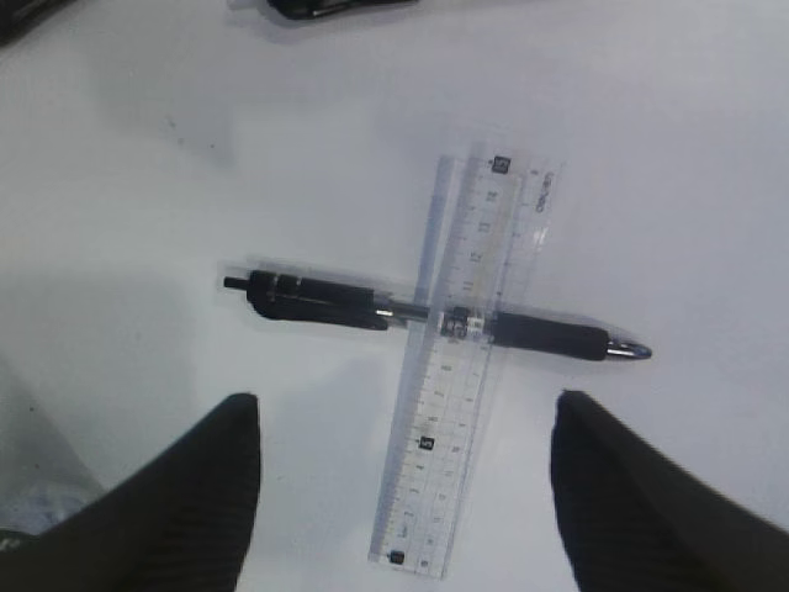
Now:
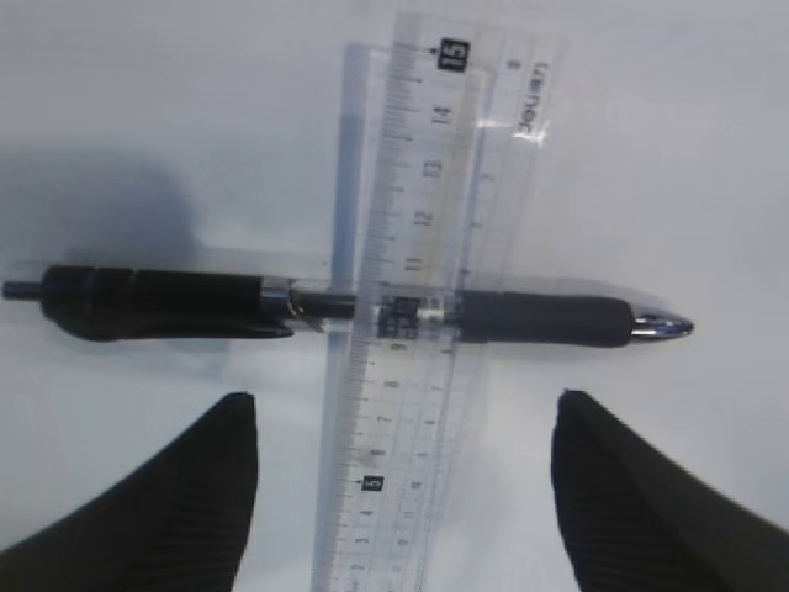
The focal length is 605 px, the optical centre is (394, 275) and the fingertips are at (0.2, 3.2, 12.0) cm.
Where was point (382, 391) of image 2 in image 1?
[439, 372]
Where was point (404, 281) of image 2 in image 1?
[461, 297]
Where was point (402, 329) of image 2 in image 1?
[457, 330]
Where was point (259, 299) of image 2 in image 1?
[372, 302]
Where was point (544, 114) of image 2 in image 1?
[551, 201]
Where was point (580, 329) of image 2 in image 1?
[571, 343]
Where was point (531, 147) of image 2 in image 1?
[543, 219]
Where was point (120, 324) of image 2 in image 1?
[288, 309]
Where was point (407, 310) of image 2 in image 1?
[461, 316]
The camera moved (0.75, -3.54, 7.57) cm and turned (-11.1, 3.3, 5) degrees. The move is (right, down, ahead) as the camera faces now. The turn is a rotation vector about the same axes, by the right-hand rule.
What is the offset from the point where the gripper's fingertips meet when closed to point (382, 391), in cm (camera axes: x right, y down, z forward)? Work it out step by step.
In image 1: (439, 372)
Lens distortion: small
Corrected for the turn = (439, 372) rotated by (11.1, -3.3, -5) degrees = (407, 251)
Disparity in y = 251 - 391 = -140 px
Pixels from centre = 251 - 275 = -24 px
Depth = (focal length × move down - pixels from centre × move ahead) / disparity = (605 × (-3.54) - (-24) × 7.57) / (-140) = (-2141.7 - (-181.68)) / (-140) = -1960.02 / (-140) = 14.0 cm
Right of the camera = (x - centre x) × depth / focal length = (382 - 394) × 14.0 / 605 = -0.3 cm
Down from the camera = (y - centre y) × depth / focal length = (391 - 275) × 14.0 / 605 = 2.7 cm
From the fingertips = (right, down, depth) - fingertips = (-0.3, 2.7, 14.0) - (0.2, 3.2, 12.0) = (-0.5, -0.5, 2.0) cm
Between the fingers? no
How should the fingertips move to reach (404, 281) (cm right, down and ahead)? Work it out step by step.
In image 1: (461, 297)
Lens distortion: small
Corrected for the turn = (461, 297) rotated by (11.1, -3.3, -5) degrees = (423, 175)
Disparity in y = 175 - 281 = -106 px
Pixels from centre = 175 - 275 = -100 px
Depth = (focal length × move down - pixels from centre × move ahead) / disparity = (605 × (-3.54) - (-100) × 7.57) / (-106) = (-2141.7 - (-757)) / (-106) = -1384.7 / (-106) = 13.1 cm
Right of the camera = (x - centre x) × depth / focal length = (404 - 394) × 13.1 / 605 = 0.2 cm
Down from the camera = (y - centre y) × depth / focal length = (281 - 275) × 13.1 / 605 = 0.1 cm
From the fingertips = (right, down, depth) - fingertips = (0.2, 0.1, 13.1) - (0.2, 3.2, 12.0) = (0.0, -3.1, 1.1) cm
Between the fingers? no
